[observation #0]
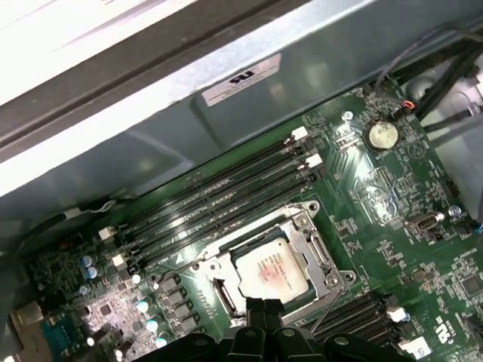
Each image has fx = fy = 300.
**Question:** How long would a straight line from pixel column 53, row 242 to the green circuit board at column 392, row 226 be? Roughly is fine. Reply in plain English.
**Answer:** 24 cm

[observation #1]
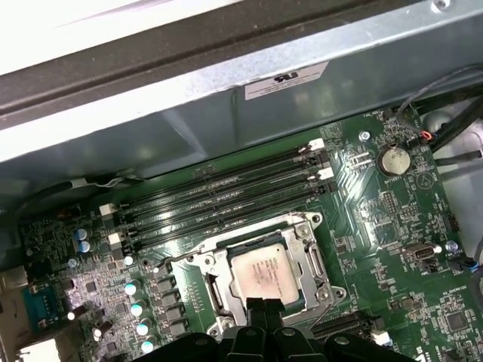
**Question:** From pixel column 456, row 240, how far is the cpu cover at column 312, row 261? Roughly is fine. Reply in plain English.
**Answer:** I get 11 cm.

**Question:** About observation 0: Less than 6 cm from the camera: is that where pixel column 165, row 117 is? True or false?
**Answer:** False

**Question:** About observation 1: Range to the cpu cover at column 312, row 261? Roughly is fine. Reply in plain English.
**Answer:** It's about 21 cm away.

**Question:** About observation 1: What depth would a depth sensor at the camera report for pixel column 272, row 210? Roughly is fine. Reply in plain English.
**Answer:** Looks like 21 cm.

